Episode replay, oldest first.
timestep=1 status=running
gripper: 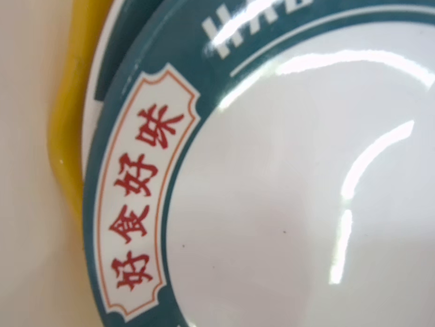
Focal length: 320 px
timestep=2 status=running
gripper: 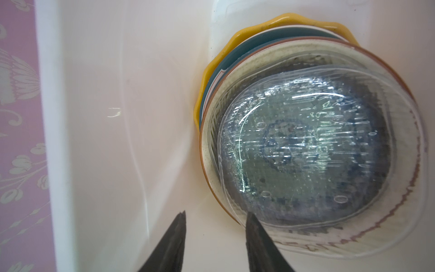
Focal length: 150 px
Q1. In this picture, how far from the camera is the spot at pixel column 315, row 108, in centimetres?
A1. 13.9 cm

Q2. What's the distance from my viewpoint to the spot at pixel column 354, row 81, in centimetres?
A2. 12.1 cm

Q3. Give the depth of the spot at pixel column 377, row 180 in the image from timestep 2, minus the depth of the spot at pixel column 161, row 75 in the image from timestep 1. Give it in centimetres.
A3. 3.7 cm

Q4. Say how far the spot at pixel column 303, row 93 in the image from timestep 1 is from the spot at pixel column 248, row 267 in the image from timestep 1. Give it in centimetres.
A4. 5.9 cm

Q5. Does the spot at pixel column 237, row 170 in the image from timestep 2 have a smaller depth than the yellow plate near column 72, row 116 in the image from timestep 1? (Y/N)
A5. N

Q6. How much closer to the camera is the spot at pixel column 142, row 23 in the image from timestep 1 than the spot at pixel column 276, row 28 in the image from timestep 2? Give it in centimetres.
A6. 5.9 cm

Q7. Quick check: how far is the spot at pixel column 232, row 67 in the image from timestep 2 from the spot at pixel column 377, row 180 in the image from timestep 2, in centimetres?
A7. 15.9 cm

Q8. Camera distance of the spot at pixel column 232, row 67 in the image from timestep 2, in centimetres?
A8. 15.8 cm

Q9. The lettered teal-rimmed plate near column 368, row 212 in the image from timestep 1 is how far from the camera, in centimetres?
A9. 10.9 cm

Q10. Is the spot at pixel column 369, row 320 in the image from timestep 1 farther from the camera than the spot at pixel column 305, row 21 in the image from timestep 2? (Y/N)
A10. N

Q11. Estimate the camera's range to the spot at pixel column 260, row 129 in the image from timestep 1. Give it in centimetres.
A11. 10.5 cm

